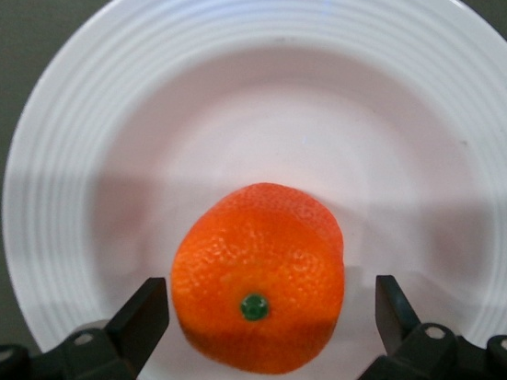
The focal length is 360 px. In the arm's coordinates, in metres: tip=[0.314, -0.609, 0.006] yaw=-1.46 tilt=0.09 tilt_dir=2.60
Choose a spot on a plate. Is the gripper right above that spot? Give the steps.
Plate: pixel (317, 71)
Where the gripper would land: (272, 299)
Error right in the image: about 0.021 m
Error up in the image: about 0.101 m
Image right, in the arm's axes = (cos(yaw), sin(yaw)) = (cos(-1.46), sin(-1.46)) = (0.111, -0.994)
Image up, in the arm's axes = (-sin(yaw), cos(yaw)) = (0.994, 0.111)
Move = error right * image right + error up * image up = 0.021 * (0.111, -0.994) + 0.101 * (0.994, 0.111) = (0.103, -0.010) m
New position = tip + move = (0.314, -0.609) + (0.103, -0.010) = (0.417, -0.619) m
Distance to move = sqrt(0.103^2 + (-0.010)^2) = 0.103 m
Lined up (within 0.02 m)? 0.103 >= 0.02, so no
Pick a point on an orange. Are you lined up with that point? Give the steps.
Orange: pixel (259, 264)
Where the gripper would land: (272, 299)
Error right in the image: about 0.001 m
Error up in the image: about 0.038 m
Image right, in the arm's axes = (cos(yaw), sin(yaw)) = (cos(-1.46), sin(-1.46)) = (0.111, -0.994)
Image up, in the arm's axes = (-sin(yaw), cos(yaw)) = (0.994, 0.111)
Move = error right * image right + error up * image up = 0.001 * (0.111, -0.994) + 0.038 * (0.994, 0.111) = (0.038, 0.003) m
New position = tip + move = (0.314, -0.609) + (0.038, 0.003) = (0.352, -0.606) m
Distance to move = sqrt(0.038^2 + 0.003^2) = 0.038 m
Lined up (within 0.02 m)? 0.038 >= 0.02, so no
